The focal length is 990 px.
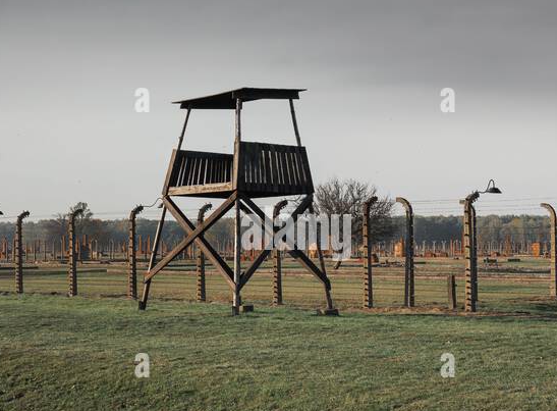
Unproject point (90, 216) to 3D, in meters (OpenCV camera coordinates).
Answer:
(-6.79, 0.43, 35.95)

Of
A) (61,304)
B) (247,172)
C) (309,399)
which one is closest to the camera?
(309,399)

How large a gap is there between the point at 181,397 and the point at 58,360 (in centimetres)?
377

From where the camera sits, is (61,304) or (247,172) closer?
(247,172)

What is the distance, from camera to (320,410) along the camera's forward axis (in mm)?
12253

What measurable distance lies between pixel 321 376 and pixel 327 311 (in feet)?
33.2

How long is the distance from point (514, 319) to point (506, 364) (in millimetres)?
8068

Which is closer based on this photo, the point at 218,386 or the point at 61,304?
the point at 218,386

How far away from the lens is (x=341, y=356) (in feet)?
52.4

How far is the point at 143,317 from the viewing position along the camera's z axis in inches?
922

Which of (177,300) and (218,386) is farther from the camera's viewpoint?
(177,300)

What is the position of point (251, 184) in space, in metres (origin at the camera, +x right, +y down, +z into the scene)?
(-0.64, -0.48, 23.11)

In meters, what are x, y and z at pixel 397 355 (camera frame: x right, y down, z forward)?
(1.93, 2.42, 15.87)

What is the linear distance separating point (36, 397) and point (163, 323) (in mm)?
7049

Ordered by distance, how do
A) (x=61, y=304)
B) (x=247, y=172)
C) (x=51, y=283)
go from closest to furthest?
1. (x=247, y=172)
2. (x=61, y=304)
3. (x=51, y=283)

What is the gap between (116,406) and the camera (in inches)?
547

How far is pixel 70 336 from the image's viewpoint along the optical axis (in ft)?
65.5

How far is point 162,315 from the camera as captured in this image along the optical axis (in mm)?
23795

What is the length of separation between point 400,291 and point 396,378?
89.7 ft

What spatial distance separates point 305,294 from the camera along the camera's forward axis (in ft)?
137

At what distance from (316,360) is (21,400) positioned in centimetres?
457

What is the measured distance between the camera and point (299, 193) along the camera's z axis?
23.8 meters

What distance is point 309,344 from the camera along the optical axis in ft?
58.1
